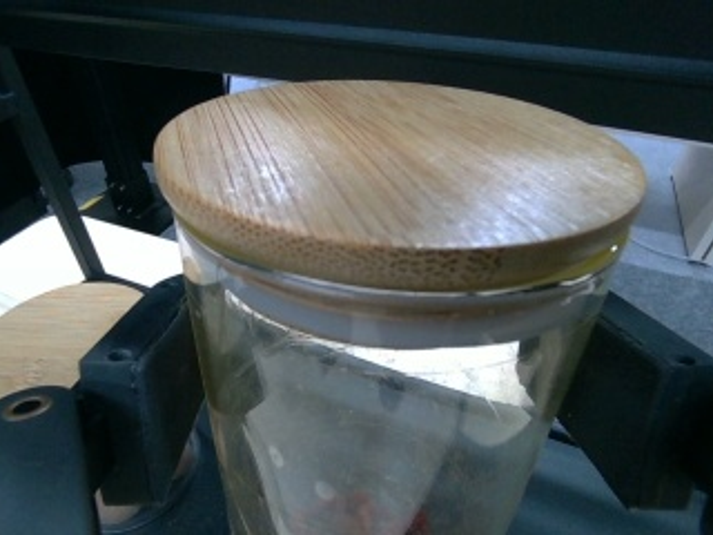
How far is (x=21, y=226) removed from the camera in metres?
1.245

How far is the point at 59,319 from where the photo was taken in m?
0.172

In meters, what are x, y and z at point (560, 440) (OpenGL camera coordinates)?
(0.097, -0.082, -0.236)

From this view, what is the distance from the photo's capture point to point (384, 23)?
0.493ft

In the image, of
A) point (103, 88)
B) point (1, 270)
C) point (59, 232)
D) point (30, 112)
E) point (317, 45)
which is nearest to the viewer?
point (317, 45)

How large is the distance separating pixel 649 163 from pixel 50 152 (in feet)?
6.791

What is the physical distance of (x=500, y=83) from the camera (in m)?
0.148

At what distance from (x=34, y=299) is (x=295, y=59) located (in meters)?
0.134

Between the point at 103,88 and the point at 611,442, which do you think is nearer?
the point at 611,442

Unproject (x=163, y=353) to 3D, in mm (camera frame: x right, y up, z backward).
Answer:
(-29, -13, -72)

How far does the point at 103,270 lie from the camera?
1.045 feet

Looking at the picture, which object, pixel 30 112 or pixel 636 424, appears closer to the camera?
pixel 636 424

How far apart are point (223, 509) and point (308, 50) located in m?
0.188

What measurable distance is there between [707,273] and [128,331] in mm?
1632

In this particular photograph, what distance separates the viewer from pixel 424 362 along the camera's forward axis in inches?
2.19

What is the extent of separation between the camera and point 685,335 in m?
1.190

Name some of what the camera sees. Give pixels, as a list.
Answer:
- wooden lid (397, 172)

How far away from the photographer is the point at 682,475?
0.075 m
